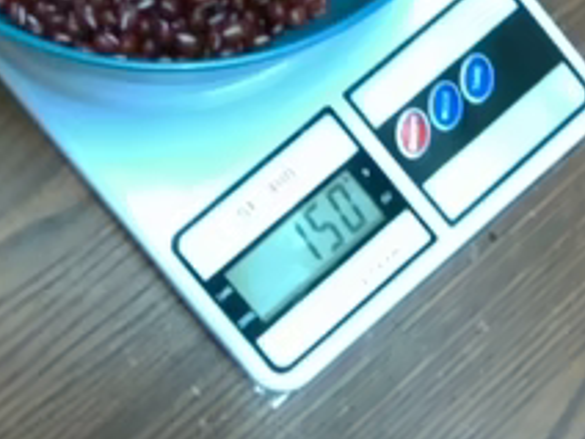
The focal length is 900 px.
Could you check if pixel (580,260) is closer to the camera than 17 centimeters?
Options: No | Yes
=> No
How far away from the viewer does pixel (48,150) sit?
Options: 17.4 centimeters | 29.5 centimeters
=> 29.5 centimeters
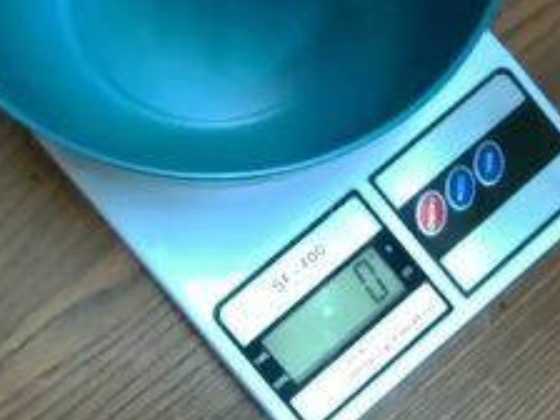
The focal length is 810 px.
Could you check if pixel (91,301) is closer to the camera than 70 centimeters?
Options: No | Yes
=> Yes
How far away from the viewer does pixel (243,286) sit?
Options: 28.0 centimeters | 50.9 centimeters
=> 28.0 centimeters
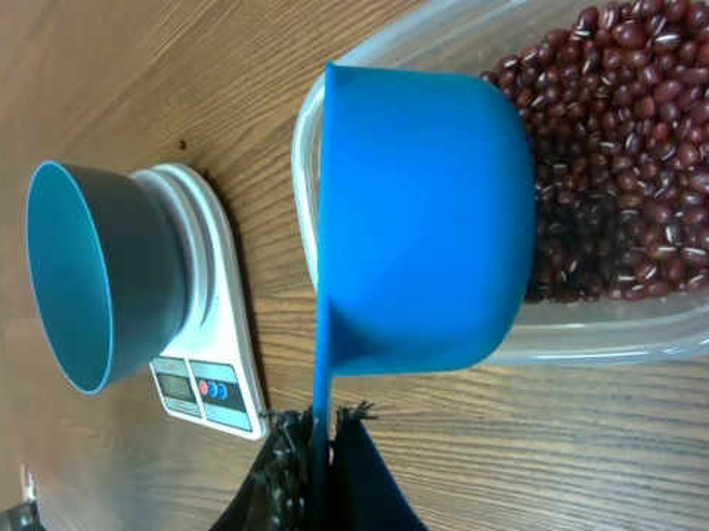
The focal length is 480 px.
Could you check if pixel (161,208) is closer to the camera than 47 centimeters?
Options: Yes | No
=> Yes
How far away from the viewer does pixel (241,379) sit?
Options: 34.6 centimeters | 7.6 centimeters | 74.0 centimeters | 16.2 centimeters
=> 34.6 centimeters
